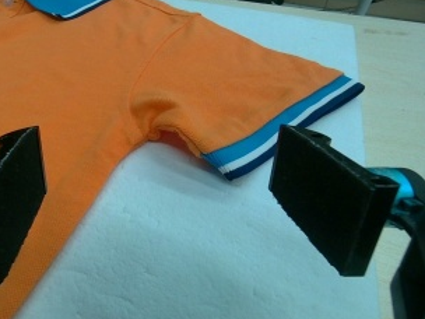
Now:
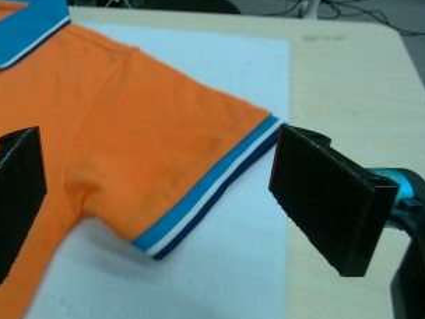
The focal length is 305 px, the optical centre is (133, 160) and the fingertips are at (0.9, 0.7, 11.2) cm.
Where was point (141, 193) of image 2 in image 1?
[212, 122]
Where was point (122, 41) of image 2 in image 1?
[183, 8]
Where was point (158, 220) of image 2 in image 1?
[233, 143]
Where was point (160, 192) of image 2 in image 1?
[231, 123]
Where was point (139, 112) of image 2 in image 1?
[203, 62]
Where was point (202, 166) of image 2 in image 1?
[274, 108]
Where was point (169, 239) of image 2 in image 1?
[243, 163]
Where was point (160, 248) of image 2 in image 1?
[236, 166]
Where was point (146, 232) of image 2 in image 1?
[222, 149]
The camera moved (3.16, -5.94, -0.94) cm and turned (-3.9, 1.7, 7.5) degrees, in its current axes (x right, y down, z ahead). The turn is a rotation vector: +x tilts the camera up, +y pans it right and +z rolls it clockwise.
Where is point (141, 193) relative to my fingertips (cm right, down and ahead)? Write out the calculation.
Same point in image 1: (212, 122)
Lens distortion: small
With the camera's turn undone = (212, 122) rotated by (3.9, -1.7, -7.5) degrees = (196, 92)
Parallax in y = 92 - 193 = -101 px
Pixels from centre = 92 - 160 = -68 px
Depth = (focal length × move down - pixels from centre × move ahead) / parallax = (305 × (-5.94) - (-68) × (-0.94)) / (-101) = (-1811.7 - 63.92) / (-101) = -1875.62 / (-101) = 18.6 cm
Right of the camera = (x - centre x) × depth / focal length = (141 - 133) × 18.6 / 305 = 0.5 cm
Down from the camera = (y - centre y) × depth / focal length = (193 - 160) × 18.6 / 305 = 2.0 cm
From the fingertips = (right, down, depth) - fingertips = (0.5, 2.0, 18.6) - (0.9, 0.7, 11.2) = (-0.4, 1.3, 7.4) cm
If I closed now, would that point be between the fingertips? no
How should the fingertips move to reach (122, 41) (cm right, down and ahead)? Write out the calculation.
Same point in image 1: (183, 8)
Lens distortion: small
With the camera's turn undone = (183, 8) rotated by (3.9, -1.7, -7.5) degrees = (153, -23)
Parallax in y = -23 - 41 = -64 px
Pixels from centre = -23 - 160 = -183 px
Depth = (focal length × move down - pixels from centre × move ahead) / parallax = (305 × (-5.94) - (-183) × (-0.94)) / (-64) = (-1811.7 - 172.02) / (-64) = -1983.72 / (-64) = 31.0 cm
Right of the camera = (x - centre x) × depth / focal length = (122 - 133) × 31.0 / 305 = -1.1 cm
Down from the camera = (y - centre y) × depth / focal length = (41 - 160) × 31.0 / 305 = -12.1 cm
From the fingertips = (right, down, depth) - fingertips = (-1.1, -12.1, 31.0) - (0.9, 0.7, 11.2) = (-2.0, -12.8, 19.8) cm
If I closed now, would that point be between the fingertips? no
